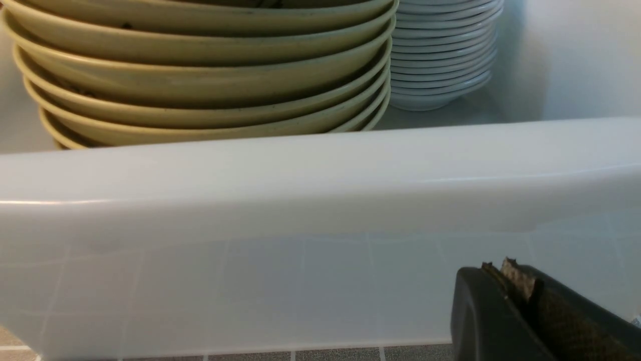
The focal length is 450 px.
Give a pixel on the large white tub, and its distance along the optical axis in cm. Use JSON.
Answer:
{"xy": [321, 170], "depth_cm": 12.8}

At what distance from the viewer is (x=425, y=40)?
1.173 ft

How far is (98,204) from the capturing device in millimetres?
124

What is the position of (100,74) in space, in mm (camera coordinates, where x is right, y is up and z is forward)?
(-92, 46, 189)

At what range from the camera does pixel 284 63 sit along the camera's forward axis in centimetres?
19.5

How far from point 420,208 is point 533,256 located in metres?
0.052

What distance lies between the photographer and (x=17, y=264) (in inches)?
5.81

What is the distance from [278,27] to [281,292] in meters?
0.107

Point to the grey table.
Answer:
(330, 353)

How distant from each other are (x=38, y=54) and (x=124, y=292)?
11.0 cm

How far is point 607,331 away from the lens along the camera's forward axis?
3.34 inches

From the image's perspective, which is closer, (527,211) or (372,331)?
(527,211)

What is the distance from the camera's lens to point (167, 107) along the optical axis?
0.200 m

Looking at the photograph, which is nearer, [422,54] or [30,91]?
[30,91]

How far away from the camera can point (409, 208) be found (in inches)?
5.01

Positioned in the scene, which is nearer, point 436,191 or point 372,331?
point 436,191

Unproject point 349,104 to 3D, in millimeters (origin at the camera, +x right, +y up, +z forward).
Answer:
(14, 42, 231)

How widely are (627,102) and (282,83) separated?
0.197 m

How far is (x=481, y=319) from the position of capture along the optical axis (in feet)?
0.302
